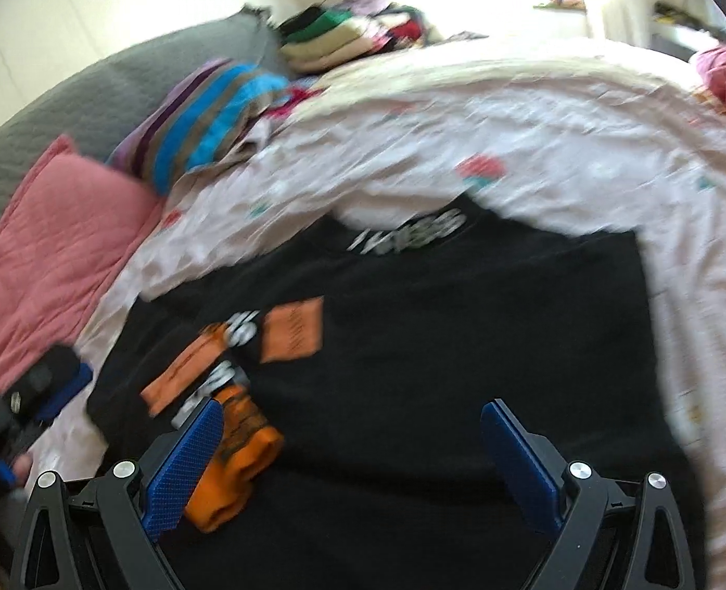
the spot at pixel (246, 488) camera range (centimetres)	14.6
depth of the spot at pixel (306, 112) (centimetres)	76.9
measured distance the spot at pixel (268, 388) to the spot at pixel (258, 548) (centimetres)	10.5
